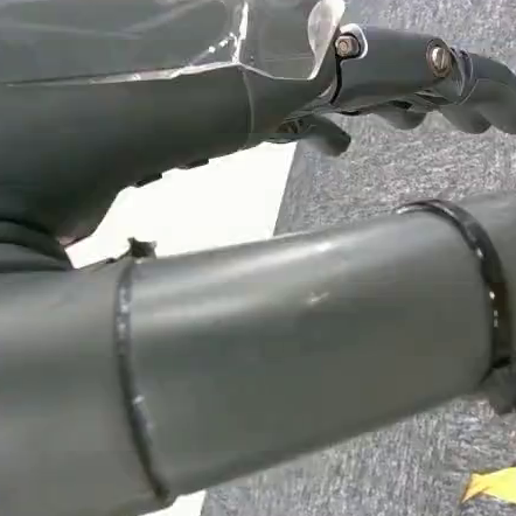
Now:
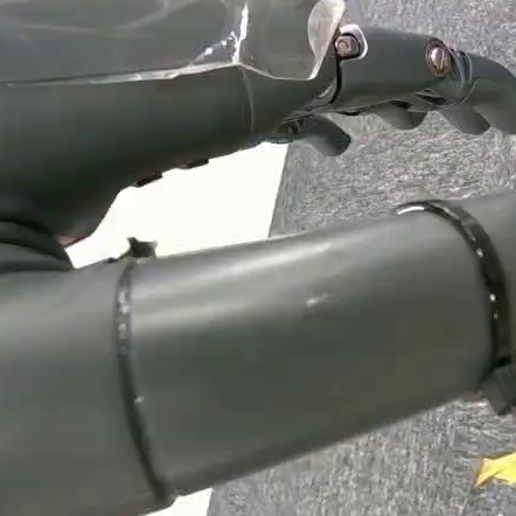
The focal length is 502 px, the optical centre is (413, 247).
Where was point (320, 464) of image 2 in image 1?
[312, 472]
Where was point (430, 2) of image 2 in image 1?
[438, 18]
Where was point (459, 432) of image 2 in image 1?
[449, 446]
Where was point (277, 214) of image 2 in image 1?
[280, 221]
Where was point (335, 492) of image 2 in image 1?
[326, 501]
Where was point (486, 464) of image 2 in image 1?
[475, 479]
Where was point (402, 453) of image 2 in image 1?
[393, 465]
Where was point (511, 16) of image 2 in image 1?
out of view
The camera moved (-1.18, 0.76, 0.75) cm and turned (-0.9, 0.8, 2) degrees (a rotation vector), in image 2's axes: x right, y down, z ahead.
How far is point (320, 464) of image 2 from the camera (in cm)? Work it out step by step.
Same point in image 1: (312, 472)
Lens distortion: small
With the camera's turn undone = (312, 472) rotated by (0.9, -0.8, -2) degrees = (313, 467)
Shift in x = 313 − 320 = -7 px, too small to triangulate
Estimated depth ≈ 79.3 cm
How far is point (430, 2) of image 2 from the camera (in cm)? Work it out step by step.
Same point in image 1: (438, 18)
Lens distortion: small
With the camera's turn undone = (438, 18) rotated by (0.9, -0.8, -2) degrees = (423, 8)
Shift in x = 423 − 430 = -7 px, too small to triangulate
Estimated depth ≈ 86.5 cm
